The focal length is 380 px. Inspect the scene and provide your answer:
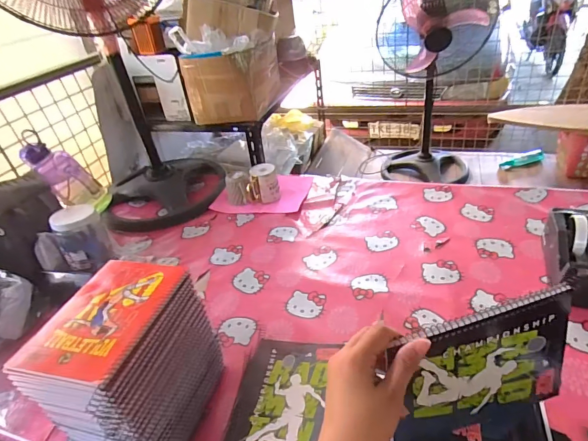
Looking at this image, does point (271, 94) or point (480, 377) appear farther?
point (271, 94)

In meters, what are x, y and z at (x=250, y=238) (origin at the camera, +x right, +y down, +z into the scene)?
(-0.113, 0.047, 1.019)

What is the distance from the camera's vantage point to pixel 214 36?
117.3 cm

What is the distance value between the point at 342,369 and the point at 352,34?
1.836 m

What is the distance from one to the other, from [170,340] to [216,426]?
17.0cm

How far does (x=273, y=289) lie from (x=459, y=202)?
21.76 inches

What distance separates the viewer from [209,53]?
3.787 ft

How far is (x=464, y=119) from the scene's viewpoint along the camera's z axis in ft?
6.187

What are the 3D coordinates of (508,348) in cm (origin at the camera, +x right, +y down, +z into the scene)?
(21.5, 12.8, 37.1)

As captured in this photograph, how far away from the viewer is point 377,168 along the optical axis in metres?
1.884

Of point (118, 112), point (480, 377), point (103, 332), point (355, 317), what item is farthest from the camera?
point (118, 112)

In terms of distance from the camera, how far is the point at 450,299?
75.1cm

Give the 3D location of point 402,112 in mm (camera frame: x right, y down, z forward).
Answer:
(560, -554, 1939)

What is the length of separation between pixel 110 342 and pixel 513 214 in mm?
921

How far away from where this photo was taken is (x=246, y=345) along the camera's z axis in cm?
72.9

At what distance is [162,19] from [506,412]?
1.489m

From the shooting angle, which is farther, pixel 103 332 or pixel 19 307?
pixel 19 307

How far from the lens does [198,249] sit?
1018 millimetres

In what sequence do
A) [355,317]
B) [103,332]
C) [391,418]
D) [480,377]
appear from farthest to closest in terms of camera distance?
[355,317], [103,332], [480,377], [391,418]

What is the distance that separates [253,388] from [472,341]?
1.161 feet

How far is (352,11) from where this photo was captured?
70.05 inches

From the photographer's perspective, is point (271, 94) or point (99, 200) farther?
point (271, 94)

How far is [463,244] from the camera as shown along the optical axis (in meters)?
0.871
